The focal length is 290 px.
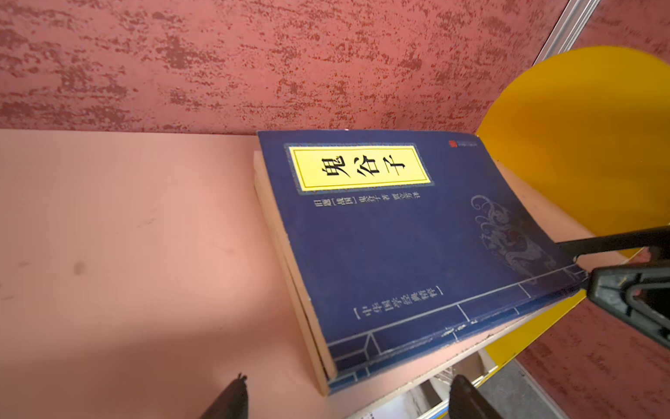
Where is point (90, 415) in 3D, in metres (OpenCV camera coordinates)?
(-0.074, 0.059, 0.089)

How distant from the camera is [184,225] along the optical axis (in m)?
0.153

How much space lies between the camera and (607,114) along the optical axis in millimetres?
258

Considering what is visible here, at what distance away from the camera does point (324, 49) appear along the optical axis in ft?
1.068

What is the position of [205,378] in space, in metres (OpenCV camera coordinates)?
(-0.046, 0.057, 0.104)

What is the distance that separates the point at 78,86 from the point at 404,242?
0.274 meters

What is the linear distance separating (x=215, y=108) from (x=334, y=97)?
0.139 meters

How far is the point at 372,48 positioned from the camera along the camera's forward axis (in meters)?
0.355

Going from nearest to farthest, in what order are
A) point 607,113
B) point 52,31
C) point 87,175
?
point 87,175
point 52,31
point 607,113

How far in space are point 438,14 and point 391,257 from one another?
35.9 centimetres

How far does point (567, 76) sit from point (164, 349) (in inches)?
14.86

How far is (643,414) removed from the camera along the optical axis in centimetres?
50.6

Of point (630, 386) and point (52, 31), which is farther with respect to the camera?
point (630, 386)

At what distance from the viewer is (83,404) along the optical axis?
0.298 ft

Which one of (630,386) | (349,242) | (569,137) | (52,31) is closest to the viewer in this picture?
(349,242)

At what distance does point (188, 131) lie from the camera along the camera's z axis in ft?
0.999

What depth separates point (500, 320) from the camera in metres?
0.139

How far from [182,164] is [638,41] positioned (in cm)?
70.0

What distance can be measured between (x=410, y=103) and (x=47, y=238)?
0.425 metres

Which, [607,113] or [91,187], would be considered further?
[607,113]

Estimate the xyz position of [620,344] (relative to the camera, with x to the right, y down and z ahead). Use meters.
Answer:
(0.551, 0.245, 0.524)

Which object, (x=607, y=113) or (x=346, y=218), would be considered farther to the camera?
(x=607, y=113)

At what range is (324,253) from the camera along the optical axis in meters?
0.133
